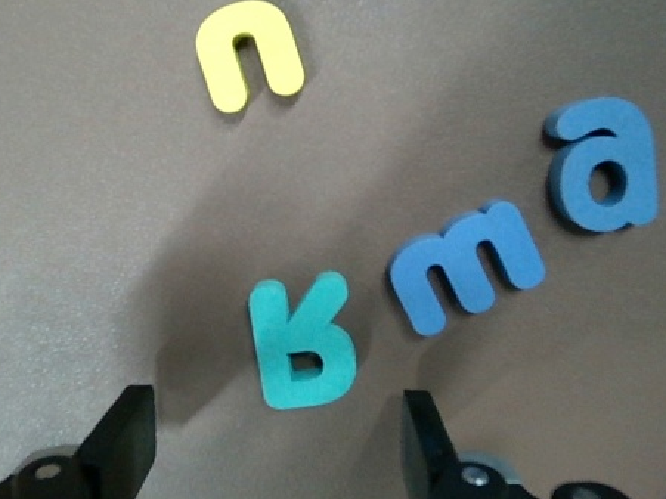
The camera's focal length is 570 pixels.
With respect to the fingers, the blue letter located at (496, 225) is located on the right.
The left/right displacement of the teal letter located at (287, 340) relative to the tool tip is 0.4 cm right.
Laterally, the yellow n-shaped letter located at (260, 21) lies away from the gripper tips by 0.2 cm left.
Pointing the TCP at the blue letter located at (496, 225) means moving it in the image up.
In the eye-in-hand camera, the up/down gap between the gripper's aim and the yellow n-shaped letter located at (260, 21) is 11.0 cm up.
